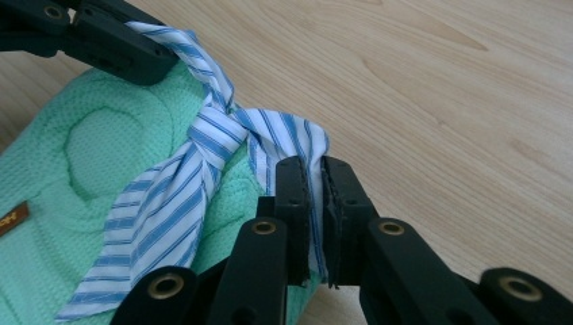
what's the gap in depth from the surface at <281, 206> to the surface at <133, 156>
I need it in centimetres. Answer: 5.5 cm, approximately.
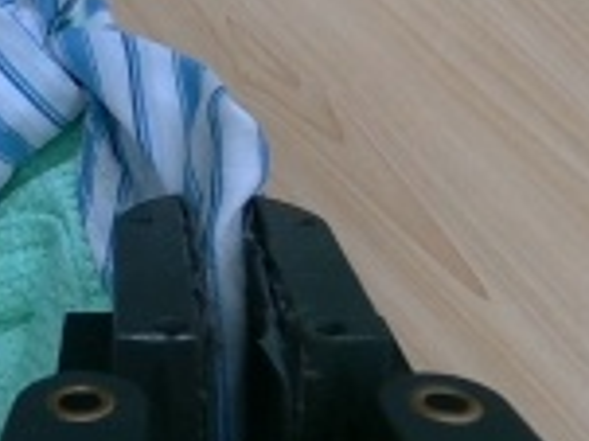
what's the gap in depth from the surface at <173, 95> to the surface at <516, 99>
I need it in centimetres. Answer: 25.1 cm, approximately.
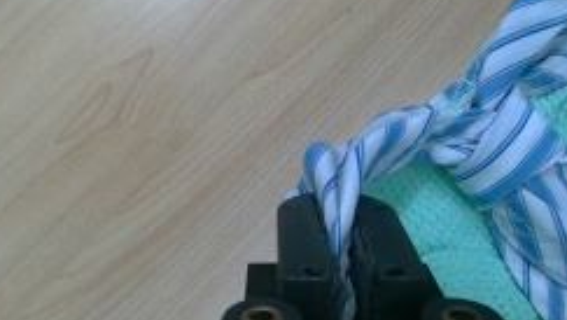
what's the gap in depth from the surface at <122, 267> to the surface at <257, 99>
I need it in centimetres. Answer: 3.3 cm, approximately.
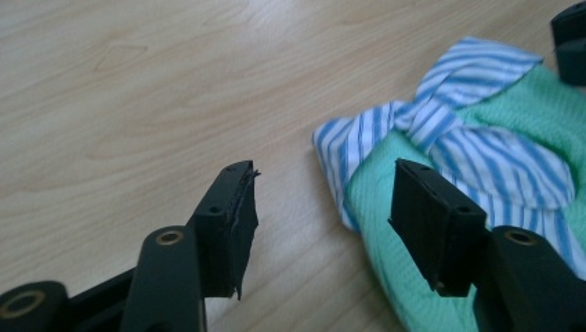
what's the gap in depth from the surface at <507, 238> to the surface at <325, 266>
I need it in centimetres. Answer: 7.0 cm, approximately.
